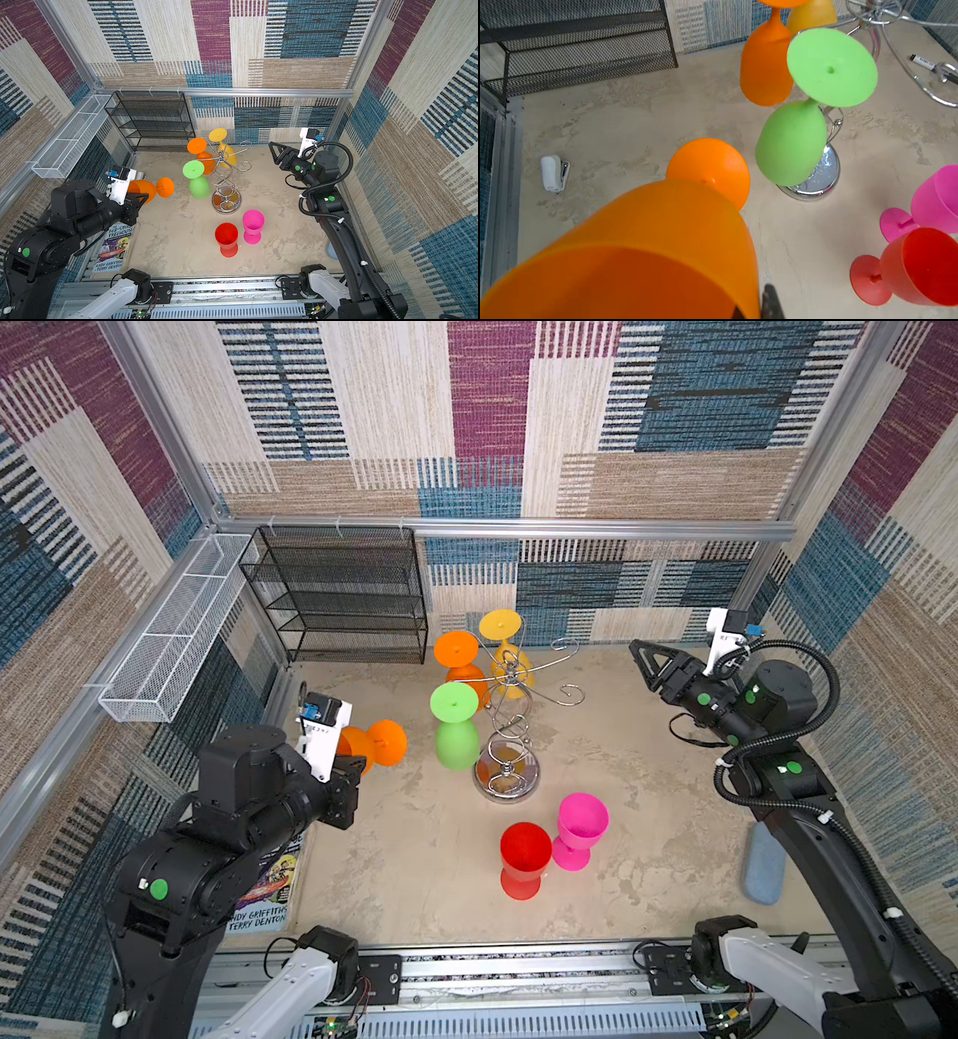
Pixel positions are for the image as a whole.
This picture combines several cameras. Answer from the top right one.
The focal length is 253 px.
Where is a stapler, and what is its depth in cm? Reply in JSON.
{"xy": [553, 174], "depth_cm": 45.2}
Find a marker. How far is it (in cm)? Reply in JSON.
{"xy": [923, 63], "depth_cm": 70.4}
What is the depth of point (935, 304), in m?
0.279
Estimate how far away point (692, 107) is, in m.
0.588
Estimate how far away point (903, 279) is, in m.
0.299
